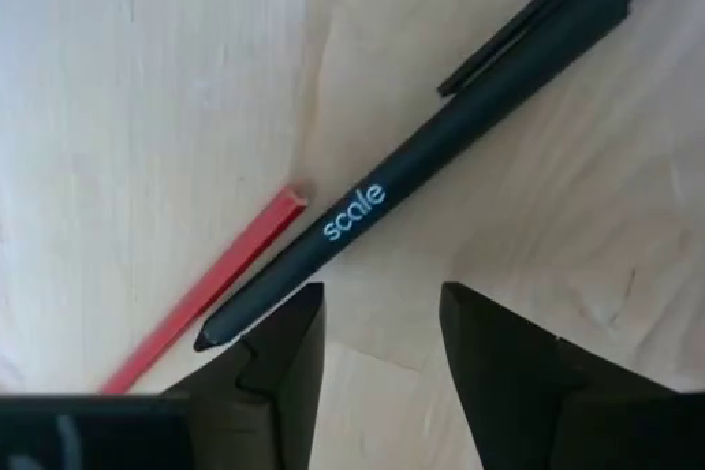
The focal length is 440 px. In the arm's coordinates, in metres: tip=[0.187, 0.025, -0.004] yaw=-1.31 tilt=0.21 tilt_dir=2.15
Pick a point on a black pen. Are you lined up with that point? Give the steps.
Black pen: pixel (383, 196)
Going straight down, the gripper lands at: (394, 272)
Error right in the picture: about -0.002 m
Error up in the picture: about 0.026 m
Picture right, in the arm's axes = (cos(yaw), sin(yaw)) = (cos(-1.31), sin(-1.31)) = (0.258, -0.966)
Picture up, in the arm's axes = (-sin(yaw), cos(yaw)) = (0.966, 0.258)
Move = error right * picture right + error up * picture up = -0.002 * (0.258, -0.966) + 0.026 * (0.966, 0.258) = (0.025, 0.009) m
Target = tip + move = (0.187, 0.025) + (0.025, 0.009) = (0.212, 0.034) m
Length of the move = sqrt(0.025^2 + 0.009^2) = 0.027 m
Lined up (within 0.02 m)? 0.027 >= 0.02, so no
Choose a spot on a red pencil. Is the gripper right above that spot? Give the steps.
Red pencil: pixel (208, 293)
Going straight down, the gripper lands at: (394, 272)
Error right in the picture: about -0.060 m
Error up in the picture: about -0.014 m
Picture right, in the arm's axes = (cos(yaw), sin(yaw)) = (cos(-1.31), sin(-1.31)) = (0.258, -0.966)
Picture up, in the arm's axes = (-sin(yaw), cos(yaw)) = (0.966, 0.258)
Move = error right * picture right + error up * picture up = -0.060 * (0.258, -0.966) + (-0.014) * (0.966, 0.258) = (-0.029, 0.054) m
Target = tip + move = (0.187, 0.025) + (-0.029, 0.054) = (0.158, 0.079) m
Length of the move = sqrt((-0.029)^2 + 0.054^2) = 0.061 m
Lined up (within 0.02 m)? 0.061 >= 0.02, so no
